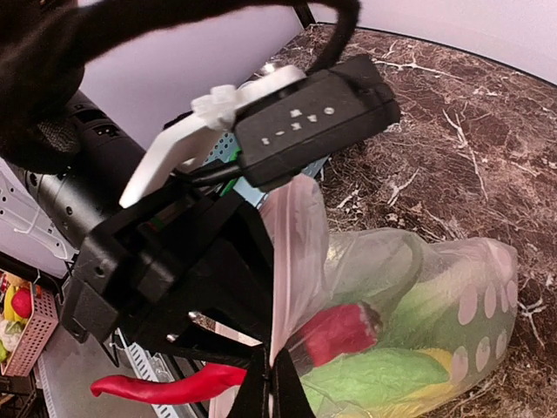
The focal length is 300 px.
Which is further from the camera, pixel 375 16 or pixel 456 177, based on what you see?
pixel 375 16

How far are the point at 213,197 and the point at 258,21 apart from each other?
718mm

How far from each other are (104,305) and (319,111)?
0.285ft

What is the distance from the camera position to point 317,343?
13.1 cm

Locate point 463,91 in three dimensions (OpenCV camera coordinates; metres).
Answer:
(0.320, -0.197, 0.397)

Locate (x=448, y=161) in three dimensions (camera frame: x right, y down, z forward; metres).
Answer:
(0.248, -0.067, 0.361)

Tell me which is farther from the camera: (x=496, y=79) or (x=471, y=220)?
(x=496, y=79)

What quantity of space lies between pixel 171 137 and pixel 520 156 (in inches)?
17.36

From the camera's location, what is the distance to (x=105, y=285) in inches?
3.02

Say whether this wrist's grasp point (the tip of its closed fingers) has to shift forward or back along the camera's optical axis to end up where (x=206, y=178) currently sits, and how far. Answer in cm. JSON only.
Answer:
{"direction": "forward", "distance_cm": 1.9}

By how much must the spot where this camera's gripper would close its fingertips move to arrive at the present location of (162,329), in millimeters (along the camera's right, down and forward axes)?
(-43, -4, 13)

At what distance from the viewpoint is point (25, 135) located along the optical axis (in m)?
0.086

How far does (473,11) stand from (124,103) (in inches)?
28.39

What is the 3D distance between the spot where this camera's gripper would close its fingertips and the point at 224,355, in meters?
0.041

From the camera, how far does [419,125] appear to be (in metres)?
0.408

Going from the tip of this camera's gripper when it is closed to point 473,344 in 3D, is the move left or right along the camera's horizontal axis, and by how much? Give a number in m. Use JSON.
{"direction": "right", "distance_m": 0.193}

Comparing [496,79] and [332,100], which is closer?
[332,100]

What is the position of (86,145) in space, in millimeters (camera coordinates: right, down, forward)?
(-76, -26, 105)

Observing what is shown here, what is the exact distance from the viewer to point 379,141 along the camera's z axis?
1.411 feet

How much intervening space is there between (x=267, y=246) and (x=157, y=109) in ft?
1.993

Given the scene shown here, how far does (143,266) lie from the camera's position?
0.267 ft

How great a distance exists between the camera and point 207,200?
0.118 m

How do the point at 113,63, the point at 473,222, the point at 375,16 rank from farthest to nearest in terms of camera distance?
1. the point at 375,16
2. the point at 113,63
3. the point at 473,222

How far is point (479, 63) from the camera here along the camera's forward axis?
403 millimetres

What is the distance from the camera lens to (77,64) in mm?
77

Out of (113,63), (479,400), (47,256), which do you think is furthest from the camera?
(47,256)

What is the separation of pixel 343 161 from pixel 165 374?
0.433 metres
